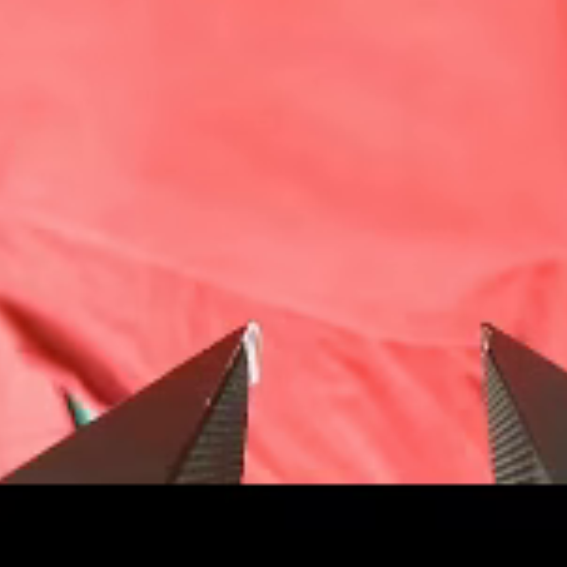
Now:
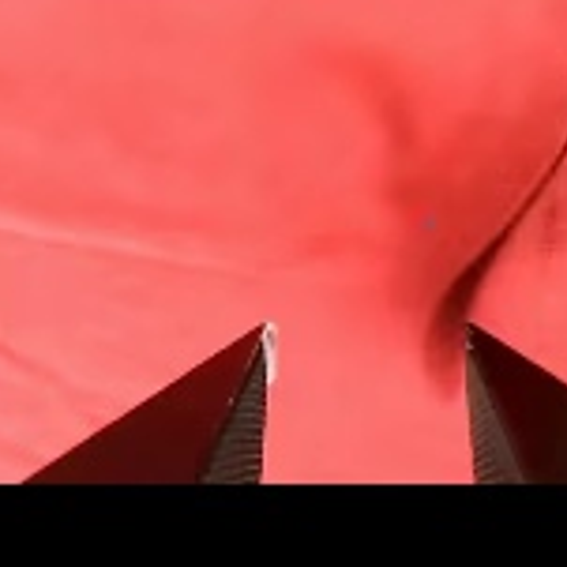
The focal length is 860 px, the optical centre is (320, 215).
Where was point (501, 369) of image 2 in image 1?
on the gripper
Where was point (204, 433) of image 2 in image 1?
on the gripper
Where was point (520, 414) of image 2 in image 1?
on the gripper
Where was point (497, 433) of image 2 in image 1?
on the gripper
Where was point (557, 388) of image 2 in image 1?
on the gripper
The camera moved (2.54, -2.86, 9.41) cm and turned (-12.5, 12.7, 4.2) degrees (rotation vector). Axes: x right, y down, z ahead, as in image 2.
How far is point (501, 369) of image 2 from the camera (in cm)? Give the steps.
Same point in image 1: it moves with the camera, so can't triangulate
Estimated depth: about 14.3 cm
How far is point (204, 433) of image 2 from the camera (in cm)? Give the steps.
Same point in image 1: it moves with the camera, so can't triangulate
Estimated depth: about 11.9 cm
